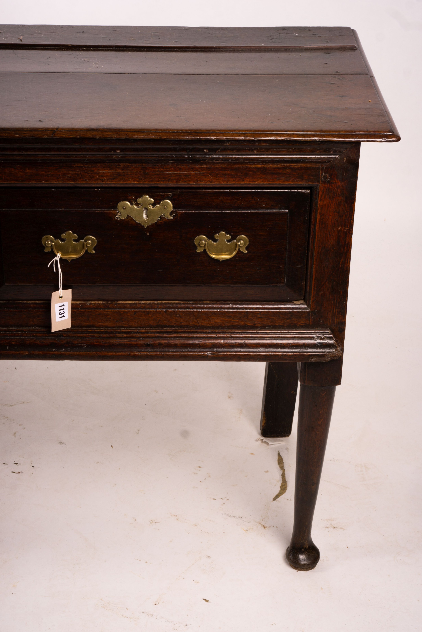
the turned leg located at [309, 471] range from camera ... 1.79 metres
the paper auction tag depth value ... 1.64 metres
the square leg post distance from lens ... 2.17 metres
